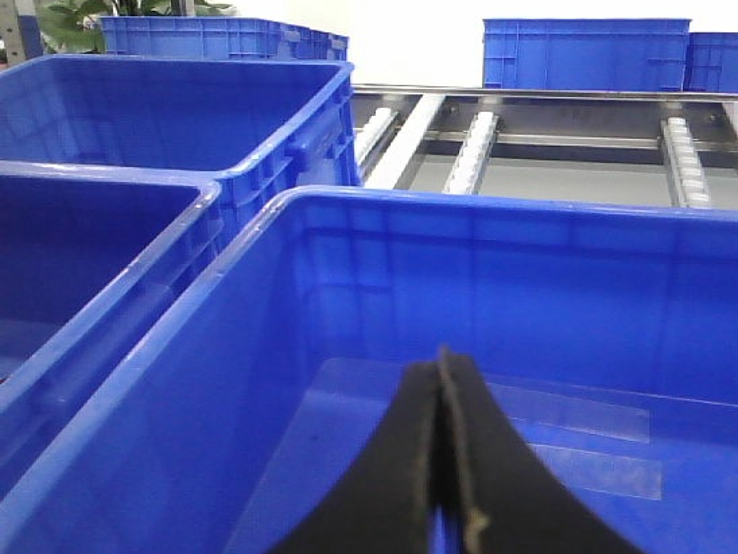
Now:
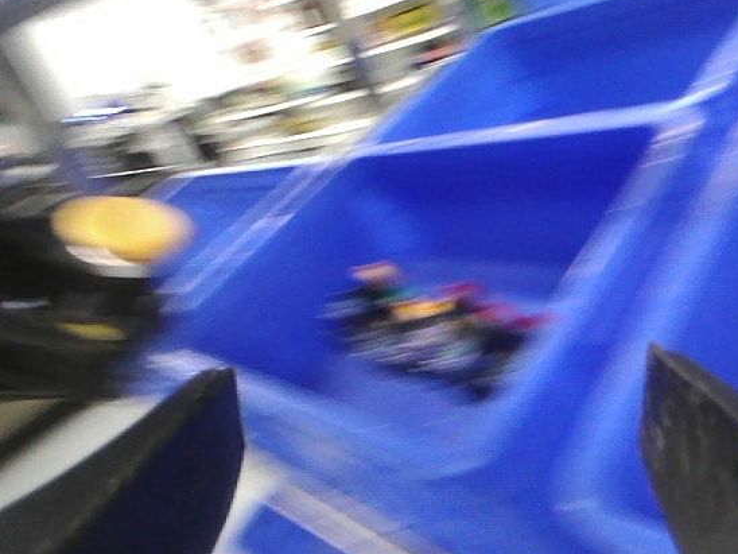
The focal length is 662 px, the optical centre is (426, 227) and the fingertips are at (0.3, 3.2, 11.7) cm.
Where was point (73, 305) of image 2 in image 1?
out of view
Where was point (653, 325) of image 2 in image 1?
[131, 378]
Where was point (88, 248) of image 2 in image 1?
out of view
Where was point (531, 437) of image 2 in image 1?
out of view
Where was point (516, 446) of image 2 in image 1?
out of view
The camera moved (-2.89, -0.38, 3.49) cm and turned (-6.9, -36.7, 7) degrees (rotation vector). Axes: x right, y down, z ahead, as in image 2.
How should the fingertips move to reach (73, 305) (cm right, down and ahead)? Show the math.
Same point in image 1: out of view, so can't triangulate
Depth by eye: about 25.9 cm
Right of the camera = (x - centre x) * depth / focal length = (73 - 426) * 25.9 / 662 = -13.8 cm
Down from the camera = (y - centre y) * depth / focal length = (305 - 227) * 25.9 / 662 = 3.1 cm
Offset = (right, down, depth) - fingertips = (-13.8, 3.1, 25.9) - (0.3, 3.2, 11.7) = (-14.1, -0.1, 14.2) cm
Between the fingers? no
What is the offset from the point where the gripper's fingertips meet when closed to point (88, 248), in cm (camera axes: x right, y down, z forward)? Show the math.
Same point in image 1: out of view, so can't triangulate
Depth by eye: about 24.5 cm
Right of the camera = (x - centre x) * depth / focal length = (88 - 426) * 24.5 / 662 = -12.5 cm
Down from the camera = (y - centre y) * depth / focal length = (248 - 227) * 24.5 / 662 = 0.8 cm
Offset = (right, down, depth) - fingertips = (-12.5, 0.8, 24.5) - (0.3, 3.2, 11.7) = (-12.8, -2.4, 12.8) cm
Between the fingers? no
